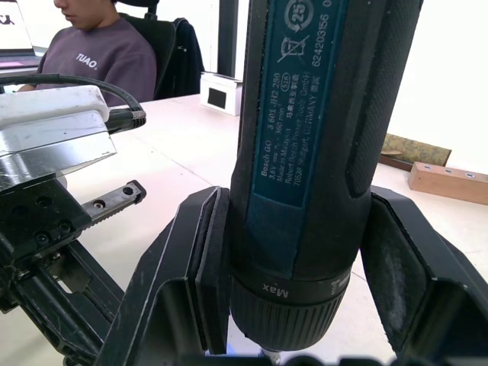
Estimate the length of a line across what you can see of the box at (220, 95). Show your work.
Real span ≈ 7.0 cm
Edges: (217, 109), (225, 76)
Apparent span = √((225 − 217)² + (109 − 76)²) = 34 px
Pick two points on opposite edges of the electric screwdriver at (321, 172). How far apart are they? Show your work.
Real span ≈ 3.2 cm
Edges: (236, 163), (372, 178)
Apparent span = √((372 − 236)² + (178 − 163)²) = 137 px
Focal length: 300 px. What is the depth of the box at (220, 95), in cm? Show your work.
Distance from the camera = focal length × real span ÷ apparent span = 300 × 7.0 ÷ 34 = 61.8 cm
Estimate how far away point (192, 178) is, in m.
0.392
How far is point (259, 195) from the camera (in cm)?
7.0
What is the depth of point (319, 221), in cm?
6.9
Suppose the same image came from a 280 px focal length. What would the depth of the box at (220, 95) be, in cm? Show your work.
Distance from the camera = focal length × real span ÷ apparent span = 280 × 7.0 ÷ 34 = 57.6 cm
